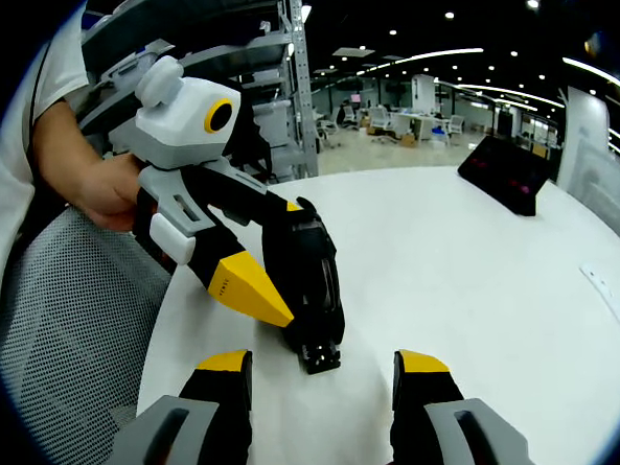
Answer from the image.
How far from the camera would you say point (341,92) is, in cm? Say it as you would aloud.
four hundred eighty-seven centimetres
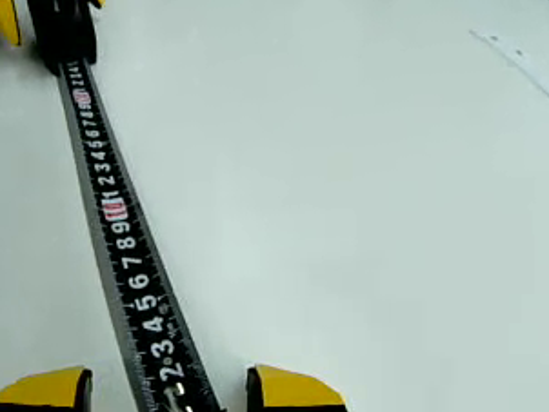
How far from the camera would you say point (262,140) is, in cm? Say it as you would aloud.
twenty-two centimetres
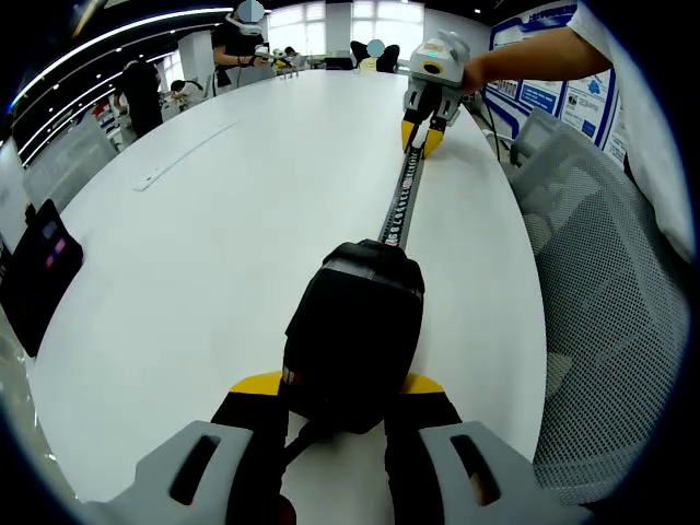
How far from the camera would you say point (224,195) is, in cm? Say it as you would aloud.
twenty-five centimetres
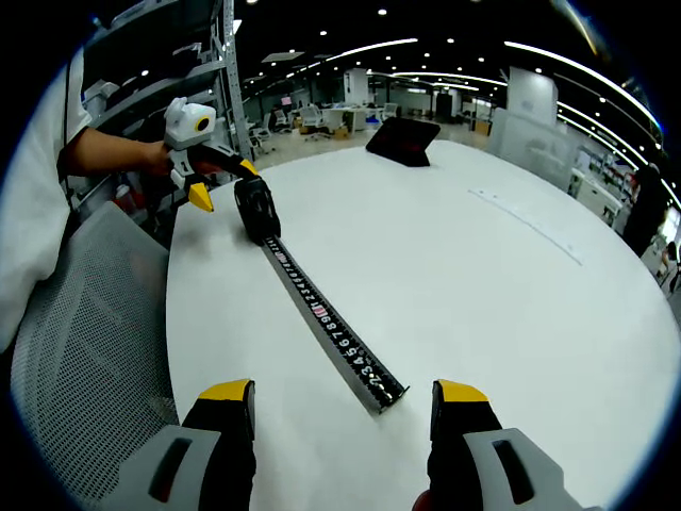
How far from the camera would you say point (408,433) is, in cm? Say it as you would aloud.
thirteen centimetres
